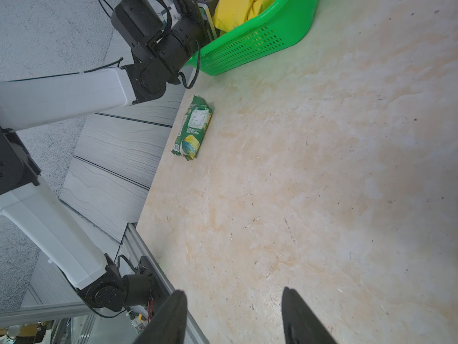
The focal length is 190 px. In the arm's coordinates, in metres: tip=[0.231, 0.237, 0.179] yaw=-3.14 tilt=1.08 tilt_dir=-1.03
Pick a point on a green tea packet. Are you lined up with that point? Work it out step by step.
Green tea packet: at (197, 117)
Going straight down, the gripper lands at: (348, 278)
Error right in the image ≈ -0.268 m
Error up in the image ≈ 0.325 m
Image right, in the arm's axes = (cos(yaw), sin(yaw)) = (cos(-3.14), sin(-3.14)) = (-1.000, -0.002)
Image up, in the arm's axes = (-sin(yaw), cos(yaw)) = (0.002, -1.000)
Move = error right × image right + error up × image up = -0.268 × (-1.000, -0.002) + 0.325 × (0.002, -1.000) = (0.269, -0.324) m
Target = tip + move = (0.231, 0.237) + (0.269, -0.324) = (0.500, -0.087) m
Length of the move = √(0.269² + (-0.324)²) = 0.421 m
Lined up (within 0.02 m)? 0.421 ≥ 0.02, so no
